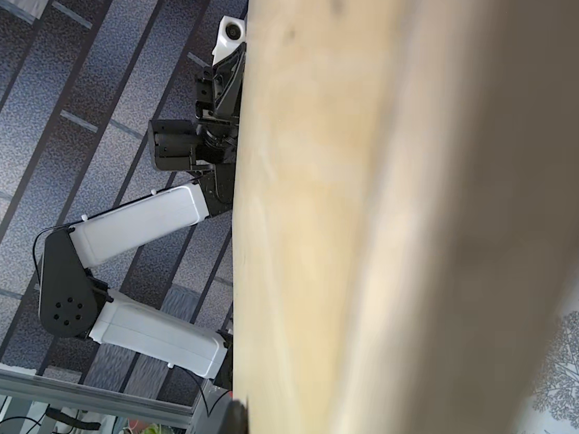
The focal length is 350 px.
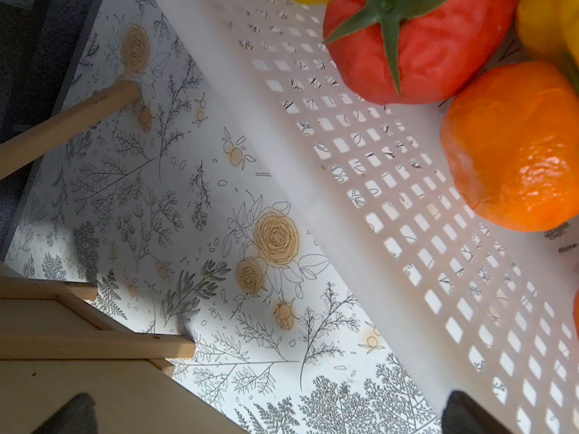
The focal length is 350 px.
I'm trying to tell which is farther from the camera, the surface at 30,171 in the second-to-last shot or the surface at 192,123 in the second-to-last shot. surface at 30,171 in the second-to-last shot
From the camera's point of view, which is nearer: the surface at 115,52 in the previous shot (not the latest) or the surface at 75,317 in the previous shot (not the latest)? surface at 75,317 in the previous shot (not the latest)
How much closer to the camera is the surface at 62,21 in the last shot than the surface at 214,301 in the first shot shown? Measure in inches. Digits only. 20.4
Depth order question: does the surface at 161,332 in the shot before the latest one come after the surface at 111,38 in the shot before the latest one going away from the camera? No.
